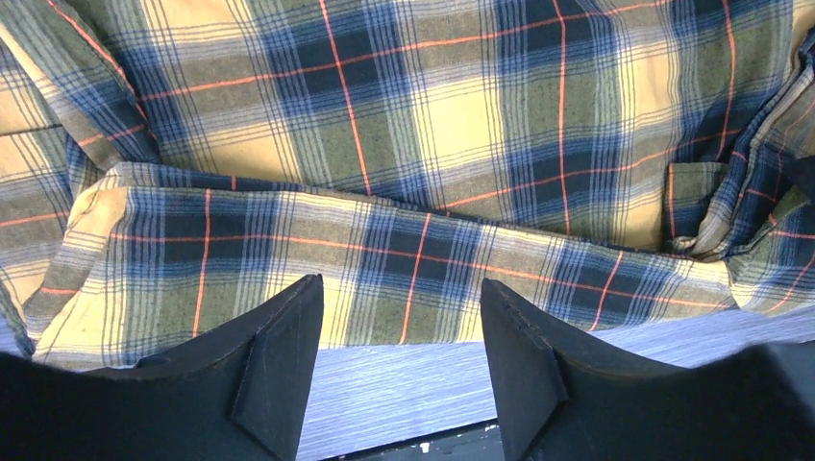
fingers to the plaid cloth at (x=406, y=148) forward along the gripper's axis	13.0 cm.
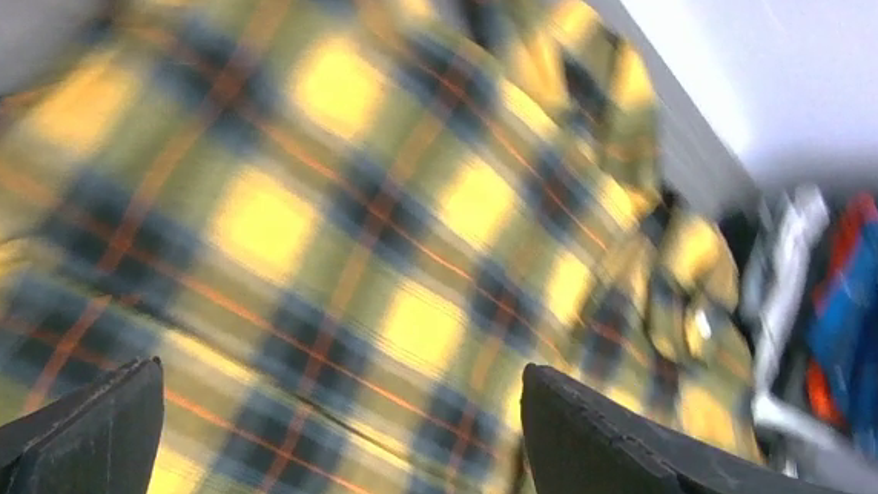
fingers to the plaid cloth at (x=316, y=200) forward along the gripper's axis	21.4 cm.
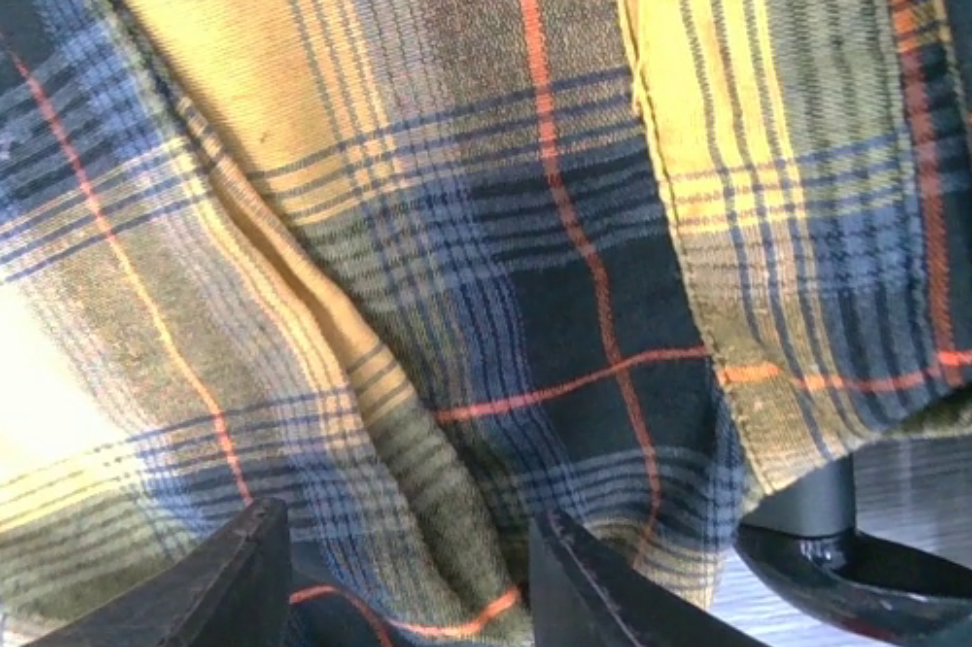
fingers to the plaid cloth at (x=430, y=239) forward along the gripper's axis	2.5 cm.
